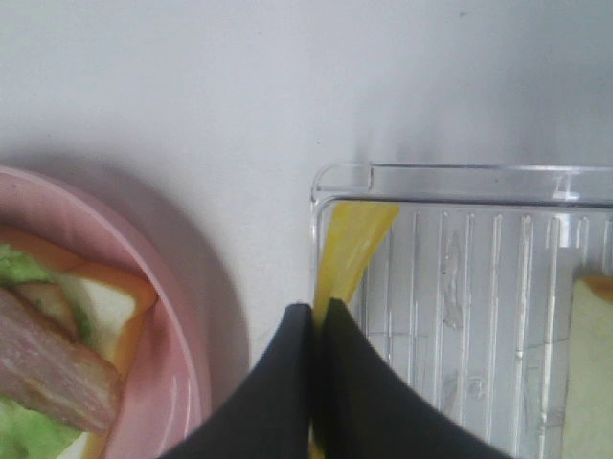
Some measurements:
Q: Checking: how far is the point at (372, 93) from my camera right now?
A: Depth: 0.207 m.
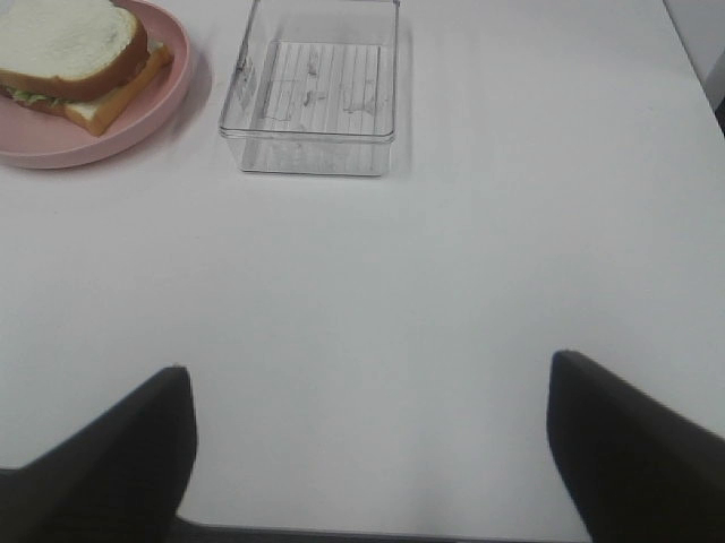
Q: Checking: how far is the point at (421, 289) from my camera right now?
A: Depth: 0.399 m.
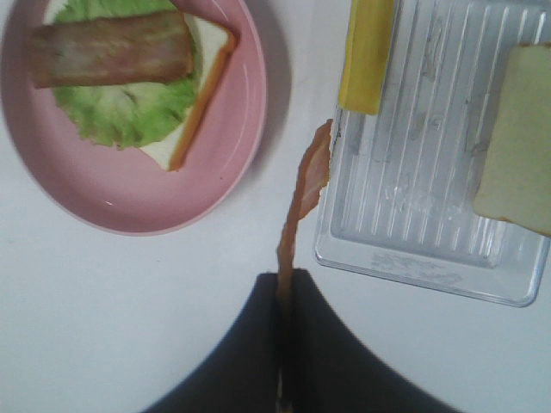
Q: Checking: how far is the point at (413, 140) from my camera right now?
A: Depth: 0.300 m.
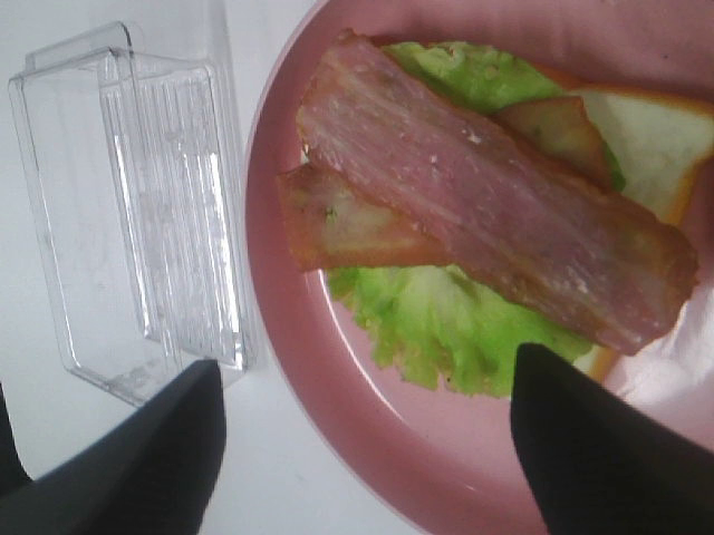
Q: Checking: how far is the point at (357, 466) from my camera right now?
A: Depth: 0.229 m.
